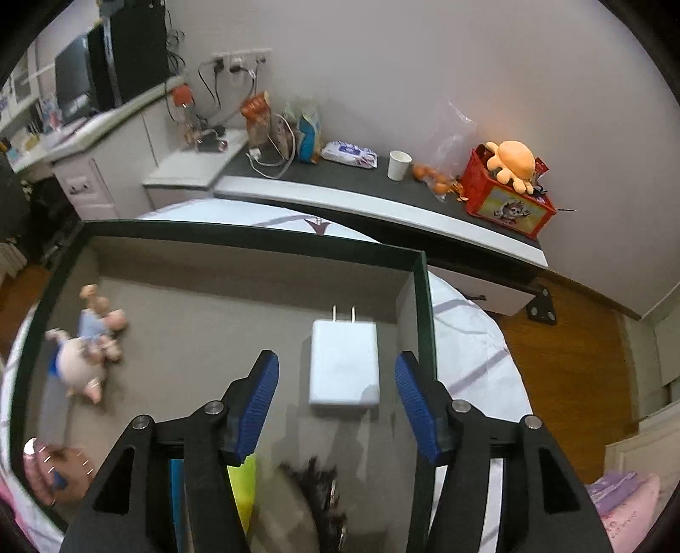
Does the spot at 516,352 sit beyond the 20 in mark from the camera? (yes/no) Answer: yes
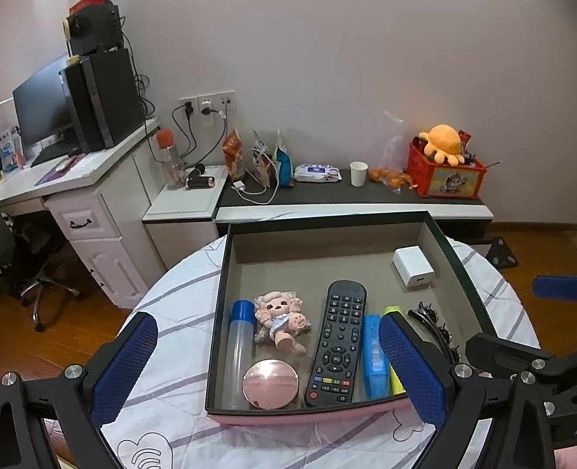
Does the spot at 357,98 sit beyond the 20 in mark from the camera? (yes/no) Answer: yes
